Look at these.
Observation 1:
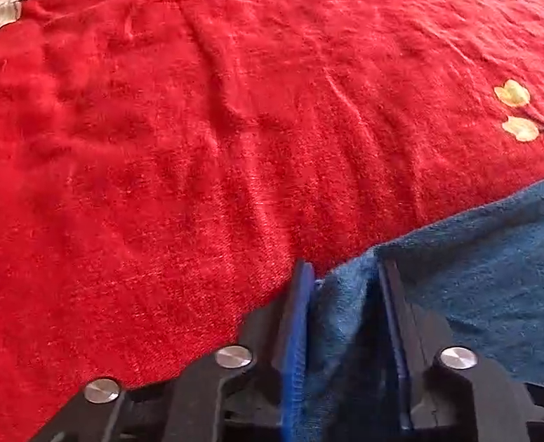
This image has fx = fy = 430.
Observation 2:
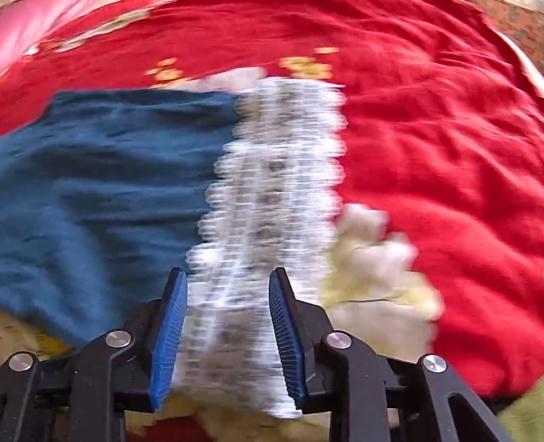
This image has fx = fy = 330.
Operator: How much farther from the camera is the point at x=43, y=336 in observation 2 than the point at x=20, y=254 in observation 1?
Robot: 1.8 inches.
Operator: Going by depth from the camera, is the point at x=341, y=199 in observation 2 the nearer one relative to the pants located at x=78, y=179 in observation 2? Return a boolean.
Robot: True
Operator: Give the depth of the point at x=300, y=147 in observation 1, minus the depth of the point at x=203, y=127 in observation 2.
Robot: -3.4 inches.
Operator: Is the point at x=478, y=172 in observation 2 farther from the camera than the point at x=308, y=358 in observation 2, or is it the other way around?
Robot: The point at x=478, y=172 in observation 2.
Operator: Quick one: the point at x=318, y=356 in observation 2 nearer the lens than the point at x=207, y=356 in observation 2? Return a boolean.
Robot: True
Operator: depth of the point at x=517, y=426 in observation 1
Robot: 2.2 inches.
